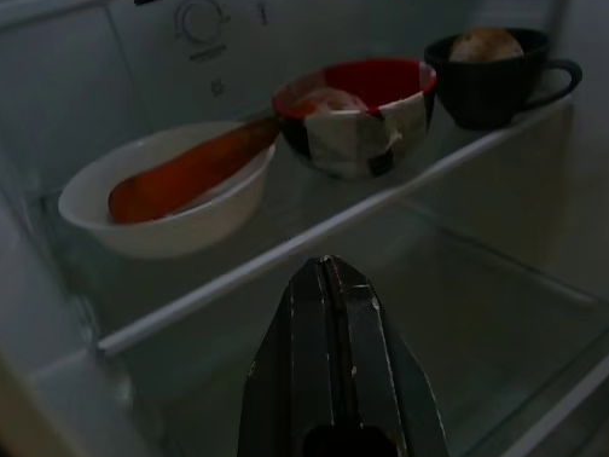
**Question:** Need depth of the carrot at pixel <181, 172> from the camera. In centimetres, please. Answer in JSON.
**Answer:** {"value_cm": 35.1}

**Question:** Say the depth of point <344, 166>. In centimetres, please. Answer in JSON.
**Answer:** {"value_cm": 35.7}

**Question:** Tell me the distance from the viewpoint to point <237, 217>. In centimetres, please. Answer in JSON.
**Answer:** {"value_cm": 32.5}

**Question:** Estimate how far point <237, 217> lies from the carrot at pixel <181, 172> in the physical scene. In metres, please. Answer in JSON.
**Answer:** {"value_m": 0.061}

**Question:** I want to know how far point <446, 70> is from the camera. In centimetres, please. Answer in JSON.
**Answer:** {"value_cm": 39.4}

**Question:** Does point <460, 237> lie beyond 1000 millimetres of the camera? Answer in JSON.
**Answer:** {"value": false}

